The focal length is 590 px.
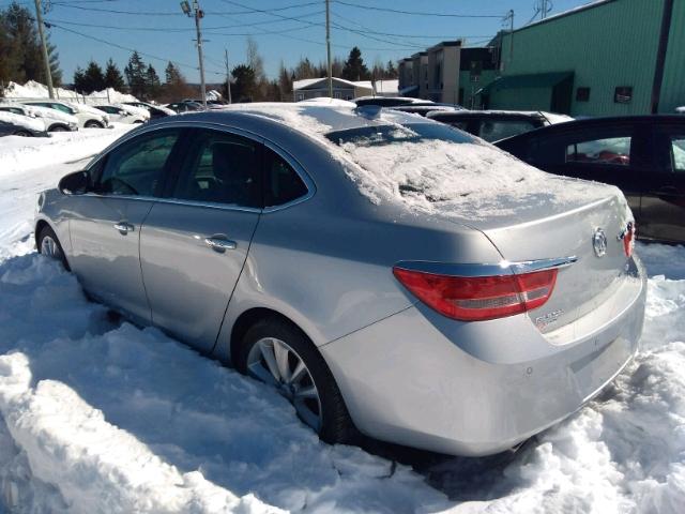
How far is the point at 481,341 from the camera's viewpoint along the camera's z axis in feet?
7.01

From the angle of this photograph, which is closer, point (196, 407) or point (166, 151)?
point (196, 407)

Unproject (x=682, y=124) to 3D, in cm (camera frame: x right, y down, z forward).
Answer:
(314, -122, 542)

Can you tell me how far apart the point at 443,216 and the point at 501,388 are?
2.27 ft

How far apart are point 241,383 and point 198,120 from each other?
5.04 ft

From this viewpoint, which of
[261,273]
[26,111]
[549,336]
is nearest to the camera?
[549,336]

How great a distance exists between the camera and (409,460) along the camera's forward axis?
109 inches

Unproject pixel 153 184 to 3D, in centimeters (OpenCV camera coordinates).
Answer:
(-115, -44, 358)

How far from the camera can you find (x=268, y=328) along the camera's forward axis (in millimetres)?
2770

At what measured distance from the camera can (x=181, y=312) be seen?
329cm

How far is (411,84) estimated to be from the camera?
69.3 meters

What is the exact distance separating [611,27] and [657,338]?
2528 centimetres

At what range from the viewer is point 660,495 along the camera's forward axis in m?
2.23

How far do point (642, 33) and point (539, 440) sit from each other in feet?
79.0

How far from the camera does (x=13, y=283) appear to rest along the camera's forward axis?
4.30 metres

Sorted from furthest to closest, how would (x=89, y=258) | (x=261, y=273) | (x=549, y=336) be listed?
(x=89, y=258) > (x=261, y=273) > (x=549, y=336)

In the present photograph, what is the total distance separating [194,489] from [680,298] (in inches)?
149

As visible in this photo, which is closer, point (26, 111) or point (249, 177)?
point (249, 177)

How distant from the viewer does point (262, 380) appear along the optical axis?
9.68ft

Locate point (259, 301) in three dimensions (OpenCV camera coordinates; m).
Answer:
(-0.39, 0.21, 2.73)

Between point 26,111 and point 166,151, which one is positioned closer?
point 166,151

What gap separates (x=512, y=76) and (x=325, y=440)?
3977cm

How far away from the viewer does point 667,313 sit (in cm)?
406
